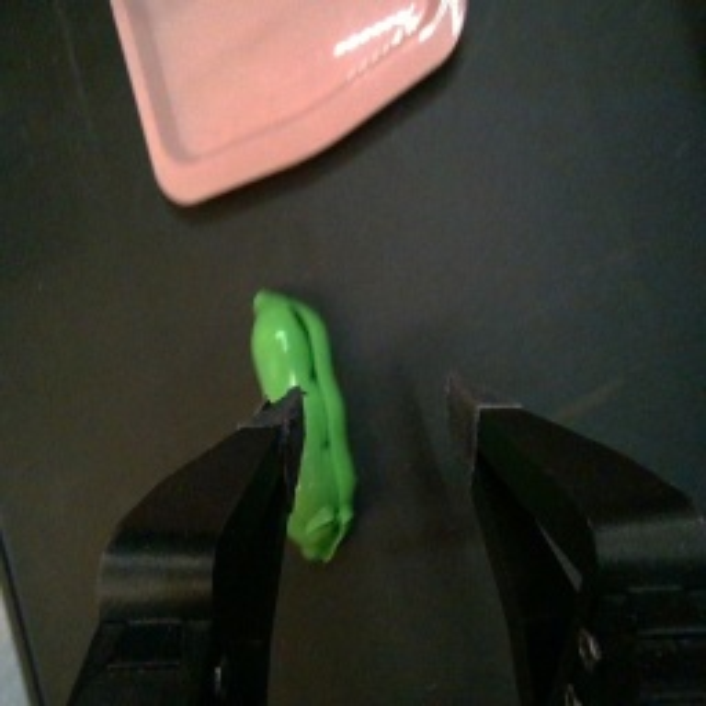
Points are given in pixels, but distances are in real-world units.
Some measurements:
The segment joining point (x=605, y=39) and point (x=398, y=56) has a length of 89 millimeters.
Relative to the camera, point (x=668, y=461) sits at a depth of 176 millimeters.
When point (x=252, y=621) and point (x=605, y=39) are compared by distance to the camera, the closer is point (x=252, y=621).
